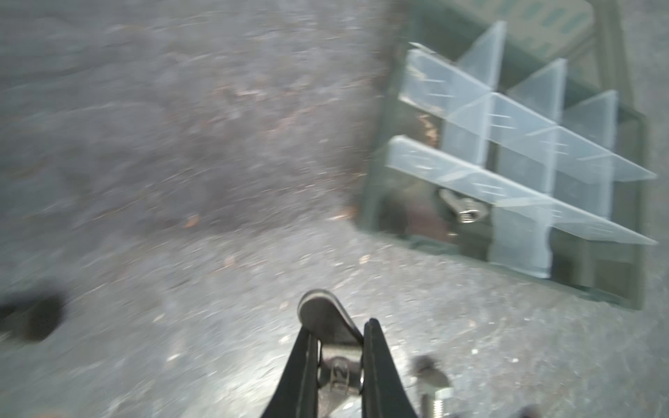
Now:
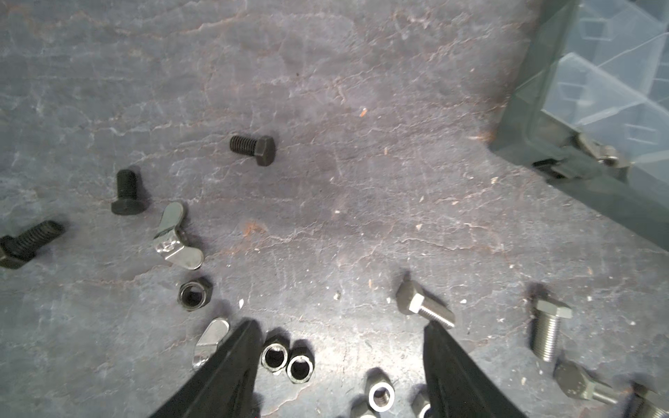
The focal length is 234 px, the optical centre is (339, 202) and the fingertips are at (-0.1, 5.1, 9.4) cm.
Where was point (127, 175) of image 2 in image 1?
out of view
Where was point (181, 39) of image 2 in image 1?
out of view
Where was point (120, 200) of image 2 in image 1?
out of view
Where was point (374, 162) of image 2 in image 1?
[215, 279]
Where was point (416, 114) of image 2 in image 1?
[263, 207]
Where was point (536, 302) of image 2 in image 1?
[422, 383]
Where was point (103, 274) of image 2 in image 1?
out of view
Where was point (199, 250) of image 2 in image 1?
out of view
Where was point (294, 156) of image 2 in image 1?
[97, 304]
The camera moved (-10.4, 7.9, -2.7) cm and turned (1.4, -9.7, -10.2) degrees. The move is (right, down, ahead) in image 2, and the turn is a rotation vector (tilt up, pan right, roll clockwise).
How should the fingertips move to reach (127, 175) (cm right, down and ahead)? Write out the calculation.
Same point in image 1: out of view, so can't triangulate
Estimated depth ≈ 18.5 cm
Right of the camera ≈ -16.8 cm
Down from the camera ≈ -1.9 cm
Offset = (right, down, depth) - fingertips = (-16.8, -1.9, 18.5) - (-0.1, 5.1, 9.4) = (-16.7, -7.0, 9.1) cm
Would the fingertips close on that exact spot? no
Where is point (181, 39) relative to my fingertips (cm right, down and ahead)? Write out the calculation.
Same point in image 1: out of view, so can't triangulate
Estimated depth ≈ 20.6 cm
Right of the camera ≈ -13.9 cm
Down from the camera ≈ -13.4 cm
Offset = (right, down, depth) - fingertips = (-13.9, -13.4, 20.6) - (-0.1, 5.1, 9.4) = (-13.8, -18.5, 11.2) cm
Would the fingertips close on that exact spot? no
